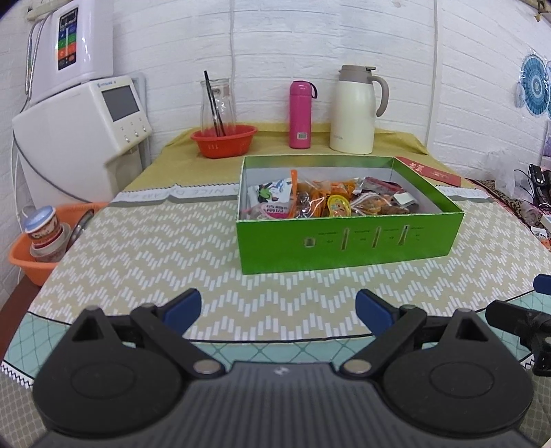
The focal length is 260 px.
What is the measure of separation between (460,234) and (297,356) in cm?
33.0

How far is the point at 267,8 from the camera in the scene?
0.545 metres

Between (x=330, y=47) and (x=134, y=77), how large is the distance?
616 millimetres

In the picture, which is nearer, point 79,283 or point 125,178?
point 79,283

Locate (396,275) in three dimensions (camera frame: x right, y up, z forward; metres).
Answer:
(0.132, -0.055, 0.276)

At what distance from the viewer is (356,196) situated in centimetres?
35.3

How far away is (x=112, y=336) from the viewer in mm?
63

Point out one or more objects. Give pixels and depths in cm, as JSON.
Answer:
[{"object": "cream jug", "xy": [354, 110], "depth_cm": 63.0}, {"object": "desk", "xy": [137, 268], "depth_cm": 28.0}]

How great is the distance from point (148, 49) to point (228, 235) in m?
0.709

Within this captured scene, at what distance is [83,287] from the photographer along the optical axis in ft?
0.802

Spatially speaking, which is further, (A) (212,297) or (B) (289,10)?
(B) (289,10)

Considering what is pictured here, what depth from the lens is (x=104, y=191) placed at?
0.582m

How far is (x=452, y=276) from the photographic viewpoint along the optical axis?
0.269 m

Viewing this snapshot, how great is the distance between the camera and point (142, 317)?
7.8cm

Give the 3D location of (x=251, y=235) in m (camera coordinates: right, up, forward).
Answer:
(-0.032, -0.006, 0.251)

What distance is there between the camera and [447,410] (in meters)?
0.037

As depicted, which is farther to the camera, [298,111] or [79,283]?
[298,111]

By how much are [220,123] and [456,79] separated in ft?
2.741
